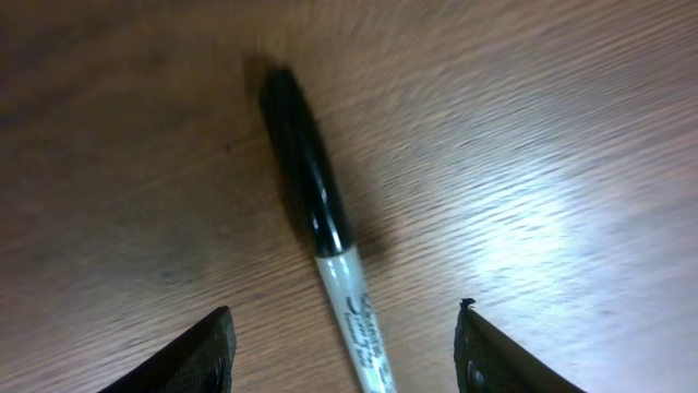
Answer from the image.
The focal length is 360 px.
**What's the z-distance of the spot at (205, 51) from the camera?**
about 90 millimetres

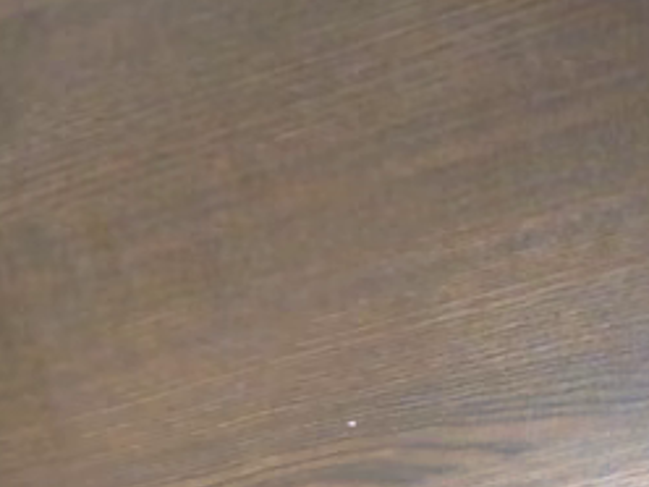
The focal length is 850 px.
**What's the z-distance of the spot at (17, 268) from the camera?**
about 411 millimetres

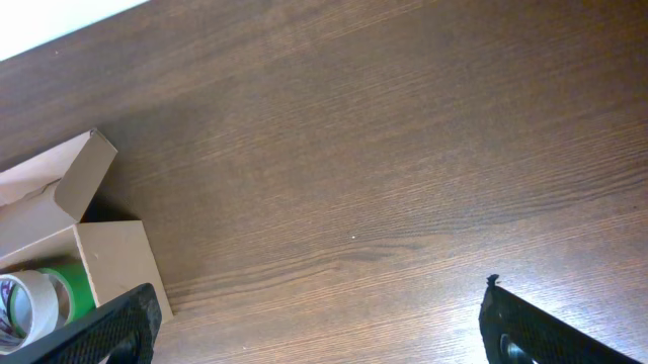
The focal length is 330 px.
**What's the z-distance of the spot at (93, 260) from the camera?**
about 335 millimetres

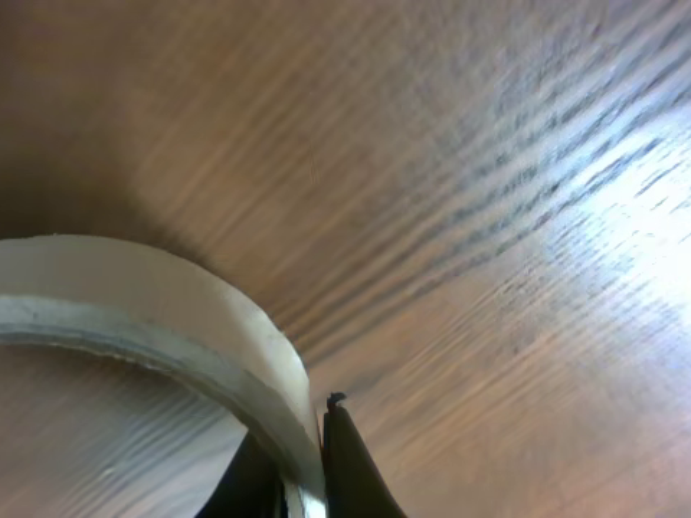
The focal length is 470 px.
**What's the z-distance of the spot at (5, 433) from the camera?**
about 115 millimetres

